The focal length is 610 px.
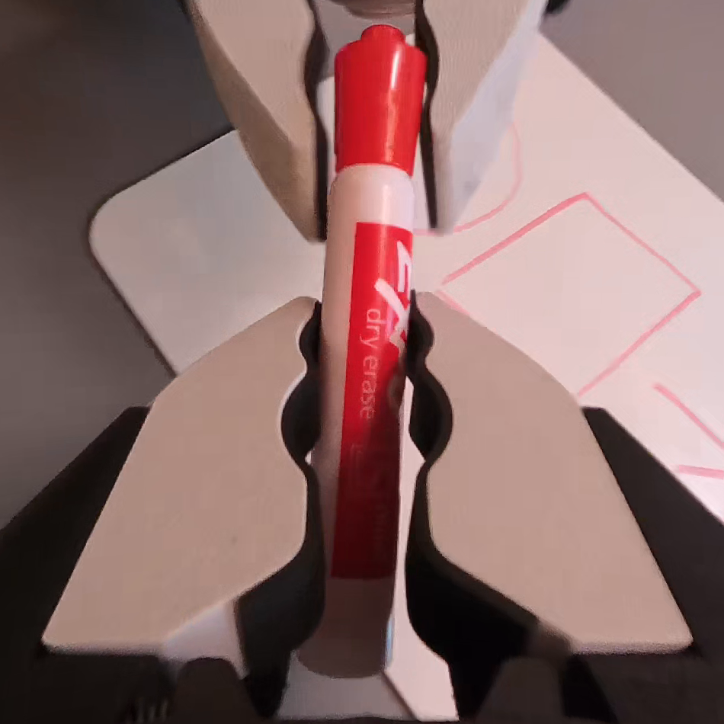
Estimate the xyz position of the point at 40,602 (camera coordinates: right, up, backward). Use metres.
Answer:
(-0.035, -0.026, -0.068)

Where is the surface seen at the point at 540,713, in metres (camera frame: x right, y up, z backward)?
(0.017, -0.032, -0.058)

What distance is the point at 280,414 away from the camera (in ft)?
0.308

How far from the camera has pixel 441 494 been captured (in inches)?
3.15

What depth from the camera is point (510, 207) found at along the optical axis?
0.858ft

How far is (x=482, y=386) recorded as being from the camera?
99mm

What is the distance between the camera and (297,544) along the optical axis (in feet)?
0.242

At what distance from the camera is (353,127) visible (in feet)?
0.376

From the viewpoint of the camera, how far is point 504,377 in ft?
0.332

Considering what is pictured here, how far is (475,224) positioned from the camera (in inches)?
10.17

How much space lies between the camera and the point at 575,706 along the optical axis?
0.064 m
